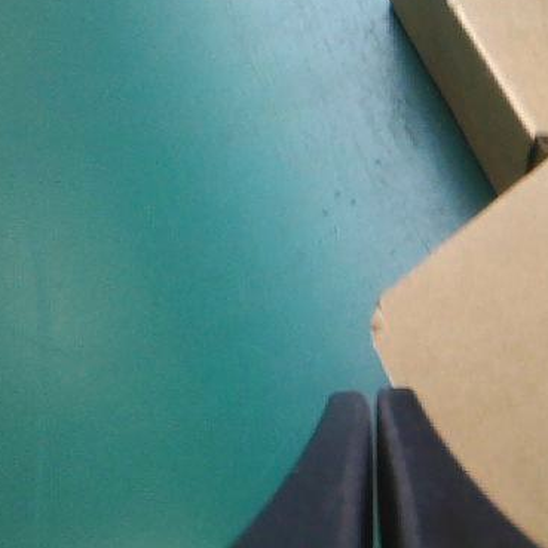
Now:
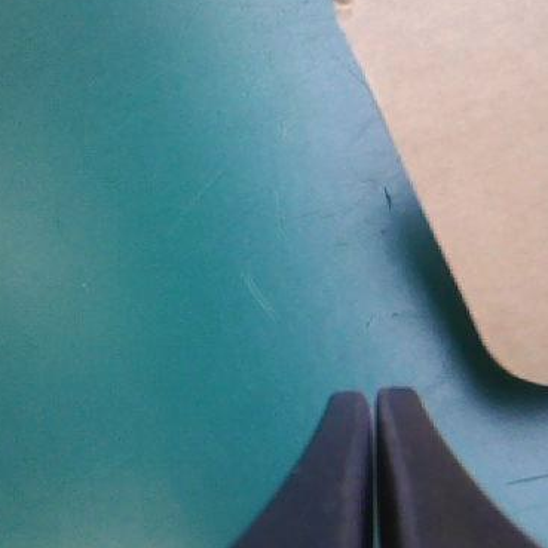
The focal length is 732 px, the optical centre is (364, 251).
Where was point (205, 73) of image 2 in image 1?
[275, 358]
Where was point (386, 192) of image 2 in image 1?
hidden
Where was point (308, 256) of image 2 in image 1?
hidden
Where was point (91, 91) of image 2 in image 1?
[195, 375]
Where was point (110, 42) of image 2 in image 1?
[206, 335]
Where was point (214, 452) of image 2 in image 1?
out of view
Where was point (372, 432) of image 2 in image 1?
on the gripper
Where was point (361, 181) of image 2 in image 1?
hidden
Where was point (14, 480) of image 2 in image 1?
out of view
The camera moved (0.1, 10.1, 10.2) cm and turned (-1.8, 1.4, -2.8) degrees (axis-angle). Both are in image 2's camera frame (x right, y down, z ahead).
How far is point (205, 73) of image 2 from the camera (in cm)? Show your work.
Same point in image 1: (275, 358)
Lens distortion: small
Corrected for the turn = (275, 358) rotated by (1.8, -1.4, 2.8) degrees = (253, 330)
Parallax in y = 330 - 73 = 257 px
Pixels from centre = 330 - 251 = 79 px
Depth = (focal length * move down - pixels from centre * move ahead) / parallax = (732 * 10.1 - 79 * 10.2) / 257 = (7393.2 - 805.8) / 257 = 6587.4 / 257 = 25.6 cm
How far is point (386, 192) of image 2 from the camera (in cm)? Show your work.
Same point in image 1: hidden, so can't triangulate
Estimated depth ~ 23.7 cm
